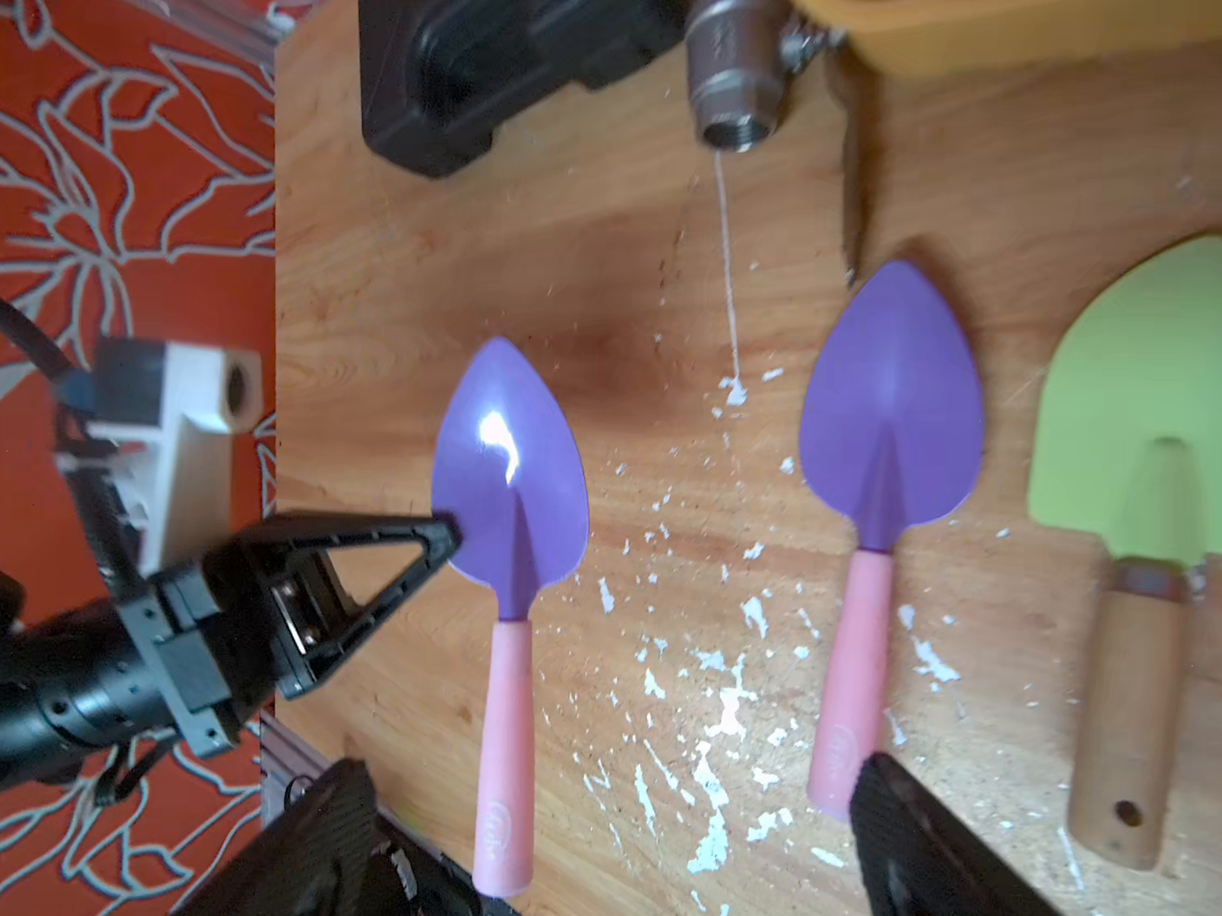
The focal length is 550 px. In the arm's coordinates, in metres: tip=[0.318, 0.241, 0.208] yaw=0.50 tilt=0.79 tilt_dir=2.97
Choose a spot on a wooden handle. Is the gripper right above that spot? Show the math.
Wooden handle: at (1124, 759)
Going straight down, the gripper lands at: (871, 603)
Offset right in the image ≈ 0.078 m
Offset up in the image ≈ -0.033 m
Image right, in the arm's axes = (cos(yaw), sin(yaw)) = (cos(0.50), sin(0.50)) = (0.878, 0.479)
Image up, in the arm's axes = (-sin(yaw), cos(yaw)) = (-0.479, 0.878)
Move = offset right × image right + offset up × image up = 0.078 × (0.878, 0.479) + (-0.033) × (-0.479, 0.878) = (0.084, 0.008) m
Target = tip + move = (0.318, 0.241) + (0.084, 0.008) = (0.402, 0.249) m
Distance to move = √(0.084² + 0.008²) = 0.084 m
Lined up (within 0.02 m)? 0.084 ≥ 0.02, so no
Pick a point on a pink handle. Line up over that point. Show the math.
Pink handle: at (846, 742)
Going straight down, the gripper lands at: (871, 603)
Offset right in the image ≈ -0.005 m
Offset up in the image ≈ -0.051 m
Image right, in the arm's axes = (cos(yaw), sin(yaw)) = (cos(0.50), sin(0.50)) = (0.878, 0.479)
Image up, in the arm's axes = (-sin(yaw), cos(yaw)) = (-0.479, 0.878)
Move = offset right × image right + offset up × image up = -0.005 × (0.878, 0.479) + (-0.051) × (-0.479, 0.878) = (0.020, -0.047) m
Target = tip + move = (0.318, 0.241) + (0.020, -0.047) = (0.338, 0.194) m
Distance to move = √(0.020² + (-0.047)²) = 0.051 m
Lined up before moving (within 0.02 m)? 0.051 ≥ 0.02, so no
